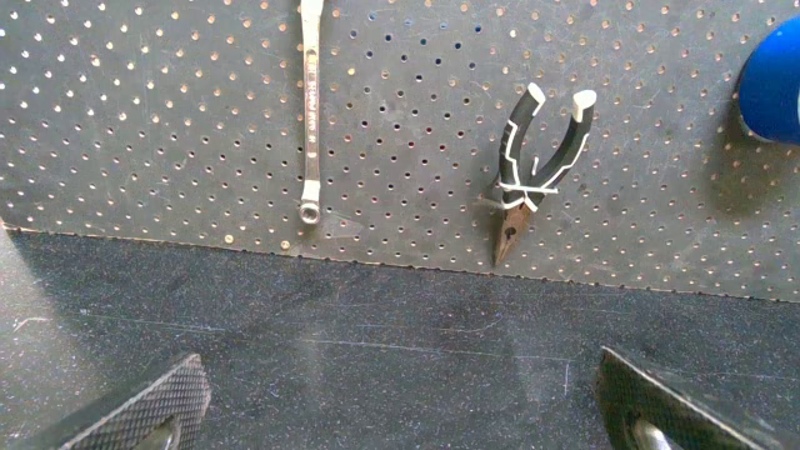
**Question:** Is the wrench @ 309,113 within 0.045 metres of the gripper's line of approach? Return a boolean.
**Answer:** False

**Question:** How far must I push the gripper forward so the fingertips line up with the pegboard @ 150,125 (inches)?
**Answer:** 9.6 inches ahead.

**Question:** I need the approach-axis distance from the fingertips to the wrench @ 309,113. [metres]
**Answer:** It's 0.238 metres.

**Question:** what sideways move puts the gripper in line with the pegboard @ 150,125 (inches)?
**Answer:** My estimate is 8.3 inches left.

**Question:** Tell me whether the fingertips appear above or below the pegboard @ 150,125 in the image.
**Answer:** The fingertips appear below the pegboard @ 150,125 in the image.

